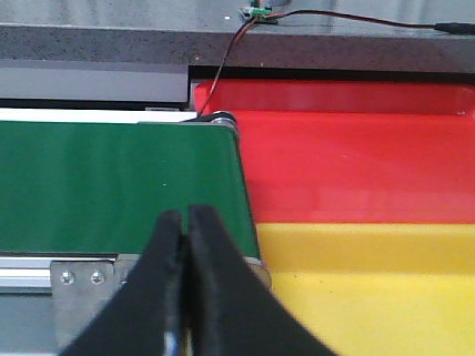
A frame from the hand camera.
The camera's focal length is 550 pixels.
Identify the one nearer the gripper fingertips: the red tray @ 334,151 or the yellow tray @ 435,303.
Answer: yellow tray
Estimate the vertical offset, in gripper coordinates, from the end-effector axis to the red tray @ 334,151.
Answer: down 6.3 inches
